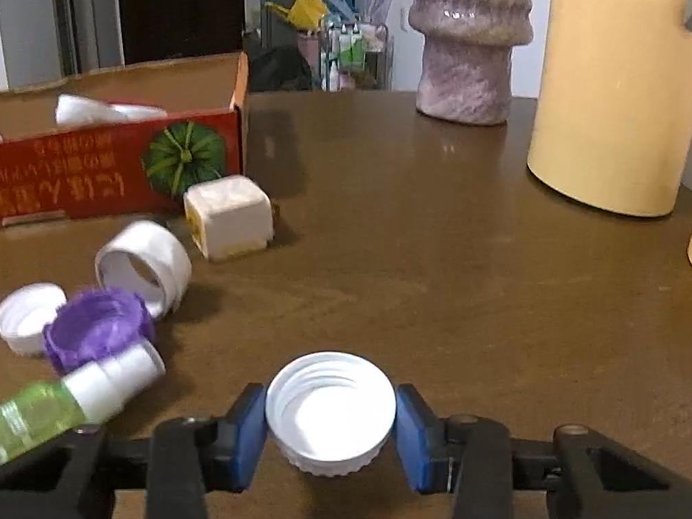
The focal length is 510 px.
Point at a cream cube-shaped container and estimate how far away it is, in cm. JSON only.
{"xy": [229, 219], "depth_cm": 28.4}
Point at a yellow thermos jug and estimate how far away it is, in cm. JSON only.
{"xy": [624, 35], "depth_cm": 28.7}
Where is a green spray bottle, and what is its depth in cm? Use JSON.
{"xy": [16, 429], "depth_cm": 15.1}
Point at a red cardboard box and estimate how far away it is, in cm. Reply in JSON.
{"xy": [57, 186], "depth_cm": 31.8}
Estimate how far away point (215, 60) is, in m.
0.492
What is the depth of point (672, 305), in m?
0.260
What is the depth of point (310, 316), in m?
0.254
